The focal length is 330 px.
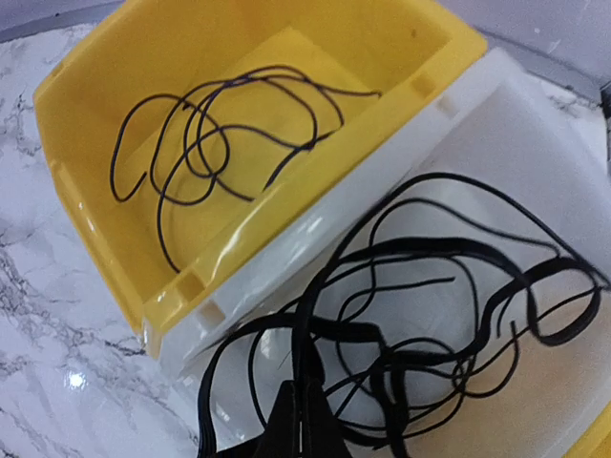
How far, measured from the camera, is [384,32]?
0.117 m

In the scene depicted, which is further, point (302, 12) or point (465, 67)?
point (302, 12)

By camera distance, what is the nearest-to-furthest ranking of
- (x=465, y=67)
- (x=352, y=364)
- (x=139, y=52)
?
(x=465, y=67) → (x=139, y=52) → (x=352, y=364)

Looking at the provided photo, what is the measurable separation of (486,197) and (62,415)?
296 mm

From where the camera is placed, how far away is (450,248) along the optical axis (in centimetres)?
15.1

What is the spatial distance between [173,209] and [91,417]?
5.98 inches

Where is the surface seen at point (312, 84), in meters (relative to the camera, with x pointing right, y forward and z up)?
(0.008, 0.169, 0.078)

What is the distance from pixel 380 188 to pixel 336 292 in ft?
0.263

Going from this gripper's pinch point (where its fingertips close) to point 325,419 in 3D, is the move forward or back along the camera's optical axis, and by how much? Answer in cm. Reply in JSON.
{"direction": "back", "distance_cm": 2.4}

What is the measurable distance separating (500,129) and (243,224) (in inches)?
3.65

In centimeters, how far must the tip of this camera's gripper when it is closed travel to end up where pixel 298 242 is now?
4.8

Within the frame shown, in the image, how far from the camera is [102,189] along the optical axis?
15.1 cm

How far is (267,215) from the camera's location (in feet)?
0.285

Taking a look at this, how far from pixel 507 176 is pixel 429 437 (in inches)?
5.30

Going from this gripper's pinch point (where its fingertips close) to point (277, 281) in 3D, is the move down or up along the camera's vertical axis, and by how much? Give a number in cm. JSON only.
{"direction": "up", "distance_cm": 3.8}

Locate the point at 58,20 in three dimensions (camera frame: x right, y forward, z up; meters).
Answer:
(-0.231, 0.215, 0.199)

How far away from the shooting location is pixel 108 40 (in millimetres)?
107

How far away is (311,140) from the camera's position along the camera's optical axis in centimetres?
16.3

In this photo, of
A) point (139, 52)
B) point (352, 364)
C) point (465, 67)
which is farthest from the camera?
point (352, 364)

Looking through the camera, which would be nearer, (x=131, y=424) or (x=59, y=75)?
(x=59, y=75)

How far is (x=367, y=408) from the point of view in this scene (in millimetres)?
146

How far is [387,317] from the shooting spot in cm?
15.1

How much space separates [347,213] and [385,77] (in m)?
0.096

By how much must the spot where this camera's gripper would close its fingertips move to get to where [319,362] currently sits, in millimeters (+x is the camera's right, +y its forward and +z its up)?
(9, 54, -13)

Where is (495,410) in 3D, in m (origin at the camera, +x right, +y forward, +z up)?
(0.106, 0.136, -0.099)

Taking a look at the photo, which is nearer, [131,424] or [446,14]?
[446,14]

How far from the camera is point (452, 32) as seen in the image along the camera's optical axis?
0.290ft
